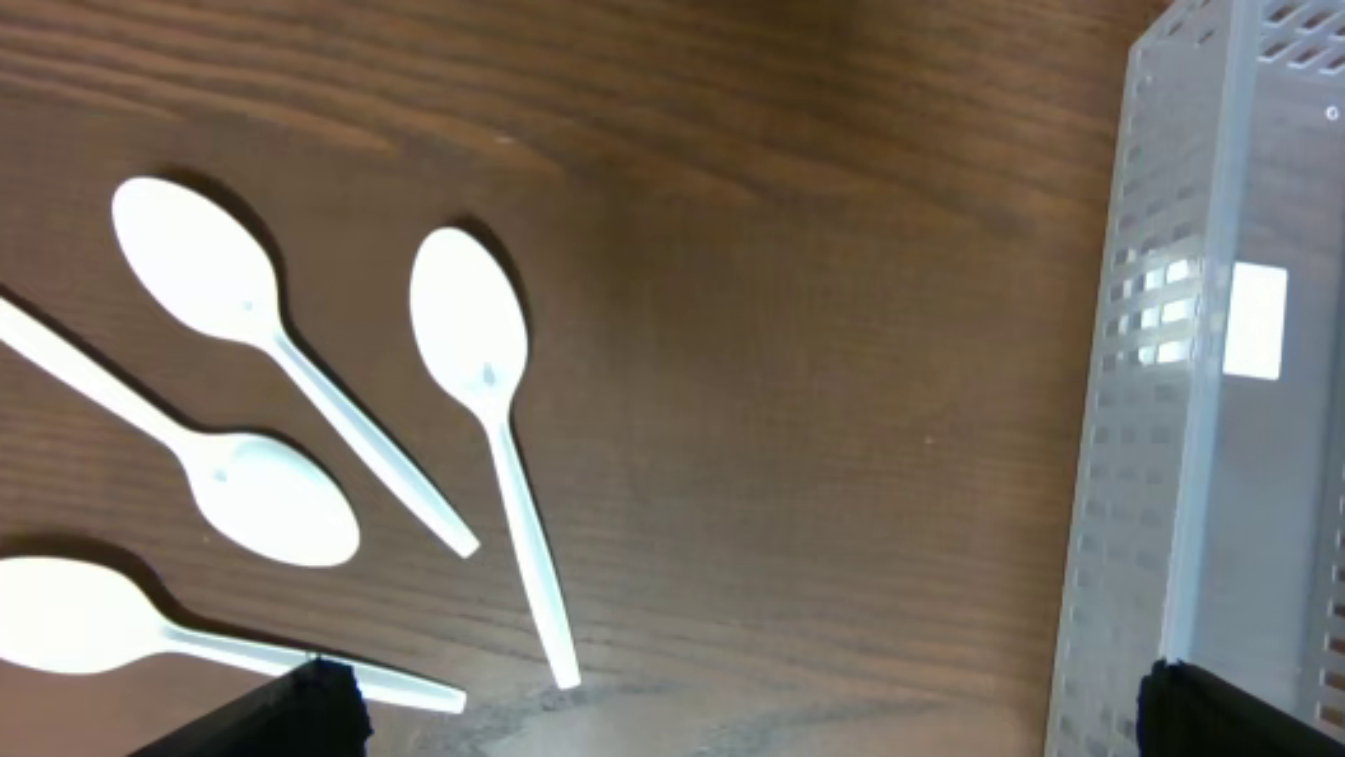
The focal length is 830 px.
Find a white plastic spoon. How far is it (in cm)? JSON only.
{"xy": [202, 263], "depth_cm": 28.6}
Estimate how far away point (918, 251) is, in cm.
31.9
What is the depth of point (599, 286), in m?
0.305
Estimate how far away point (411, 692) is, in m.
0.295
